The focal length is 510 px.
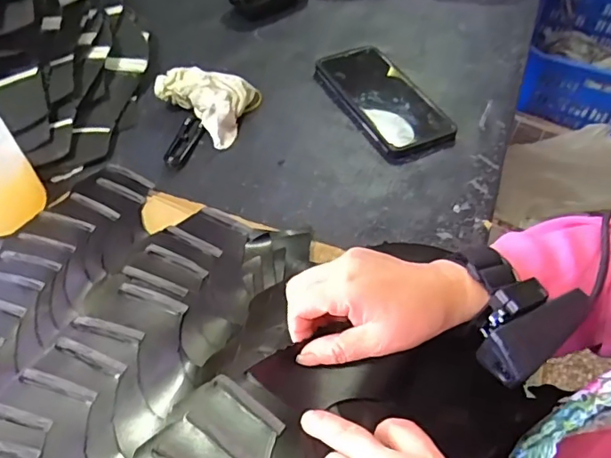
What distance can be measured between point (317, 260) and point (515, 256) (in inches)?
5.75

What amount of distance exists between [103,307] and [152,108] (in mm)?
247

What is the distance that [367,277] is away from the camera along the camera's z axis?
0.305 metres

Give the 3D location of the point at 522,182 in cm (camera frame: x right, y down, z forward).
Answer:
(55.3, -11.8, 129.2)

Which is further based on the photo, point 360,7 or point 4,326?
point 360,7

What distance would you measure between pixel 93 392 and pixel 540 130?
50.21 inches

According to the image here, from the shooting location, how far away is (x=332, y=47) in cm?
58.7

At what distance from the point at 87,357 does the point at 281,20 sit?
1.521ft

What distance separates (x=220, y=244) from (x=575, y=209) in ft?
3.898

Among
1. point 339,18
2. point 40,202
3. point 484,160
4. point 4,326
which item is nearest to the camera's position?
point 4,326

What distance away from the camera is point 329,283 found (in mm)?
311

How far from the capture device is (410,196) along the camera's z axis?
452 mm

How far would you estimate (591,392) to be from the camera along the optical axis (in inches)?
10.90

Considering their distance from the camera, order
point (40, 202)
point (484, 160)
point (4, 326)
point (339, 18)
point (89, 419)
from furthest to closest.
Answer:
1. point (339, 18)
2. point (484, 160)
3. point (40, 202)
4. point (4, 326)
5. point (89, 419)

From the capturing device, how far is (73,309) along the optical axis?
1.150ft

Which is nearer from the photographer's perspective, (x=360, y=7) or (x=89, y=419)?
(x=89, y=419)

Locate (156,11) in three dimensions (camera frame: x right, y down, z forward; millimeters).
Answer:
(-185, -271, 639)

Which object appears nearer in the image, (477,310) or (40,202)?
(477,310)

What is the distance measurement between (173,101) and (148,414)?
31.7 cm

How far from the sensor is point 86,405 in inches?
12.14

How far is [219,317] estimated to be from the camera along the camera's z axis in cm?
34.7

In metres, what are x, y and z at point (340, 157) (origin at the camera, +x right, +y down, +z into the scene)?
(0.033, -0.068, 0.488)

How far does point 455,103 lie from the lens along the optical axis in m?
0.538
